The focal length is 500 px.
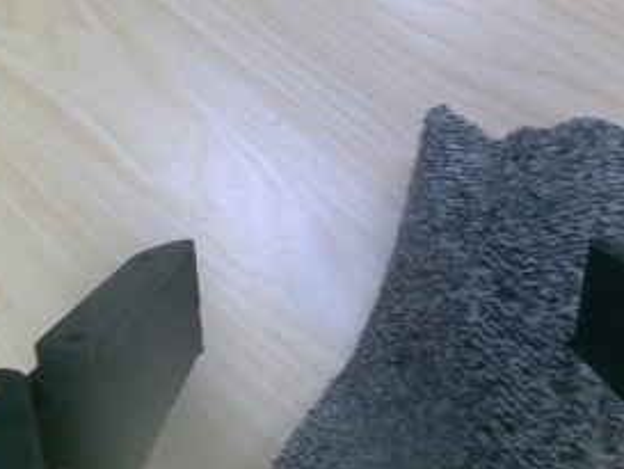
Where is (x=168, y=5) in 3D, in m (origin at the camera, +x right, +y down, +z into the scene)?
(-0.066, -0.105, 0.232)

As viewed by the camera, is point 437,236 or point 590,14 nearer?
point 437,236

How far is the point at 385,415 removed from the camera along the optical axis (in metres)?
0.11

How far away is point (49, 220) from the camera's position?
0.19m

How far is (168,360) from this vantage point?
87 millimetres

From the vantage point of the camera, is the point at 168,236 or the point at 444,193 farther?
the point at 168,236

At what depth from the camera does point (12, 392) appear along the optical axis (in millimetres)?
64

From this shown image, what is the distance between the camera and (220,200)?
187 millimetres

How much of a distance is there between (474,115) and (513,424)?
0.14 meters

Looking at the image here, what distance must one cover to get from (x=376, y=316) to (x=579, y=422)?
6.0cm

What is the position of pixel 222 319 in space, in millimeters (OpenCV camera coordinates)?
(-29, 28, 168)

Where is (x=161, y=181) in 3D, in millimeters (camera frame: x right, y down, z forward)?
(-57, -20, 193)

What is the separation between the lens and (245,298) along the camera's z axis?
0.17m

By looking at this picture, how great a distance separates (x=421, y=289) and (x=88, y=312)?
72 millimetres

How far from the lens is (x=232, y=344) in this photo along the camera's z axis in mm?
164

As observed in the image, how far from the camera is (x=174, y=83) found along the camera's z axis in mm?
212

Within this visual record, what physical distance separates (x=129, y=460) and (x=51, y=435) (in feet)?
0.04

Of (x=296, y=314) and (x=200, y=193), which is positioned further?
(x=200, y=193)

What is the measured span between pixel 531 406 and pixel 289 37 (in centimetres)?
18.2

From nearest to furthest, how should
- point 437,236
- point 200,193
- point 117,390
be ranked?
point 117,390
point 437,236
point 200,193

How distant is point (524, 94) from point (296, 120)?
92mm

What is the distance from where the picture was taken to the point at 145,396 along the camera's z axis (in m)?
0.08

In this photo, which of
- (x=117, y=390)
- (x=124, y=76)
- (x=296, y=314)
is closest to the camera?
(x=117, y=390)
